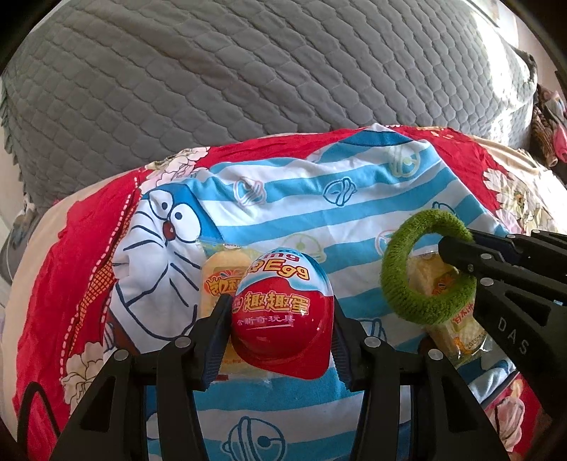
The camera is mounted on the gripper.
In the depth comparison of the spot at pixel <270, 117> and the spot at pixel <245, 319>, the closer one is the spot at pixel <245, 319>.
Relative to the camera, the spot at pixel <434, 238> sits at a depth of 17 cm.
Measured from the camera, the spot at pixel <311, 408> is 11 cm away.
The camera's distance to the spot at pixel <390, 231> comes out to 18 cm.
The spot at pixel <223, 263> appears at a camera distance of 15 cm.
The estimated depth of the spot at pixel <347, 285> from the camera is 16 cm.
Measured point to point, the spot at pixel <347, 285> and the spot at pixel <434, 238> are 10 cm apart.
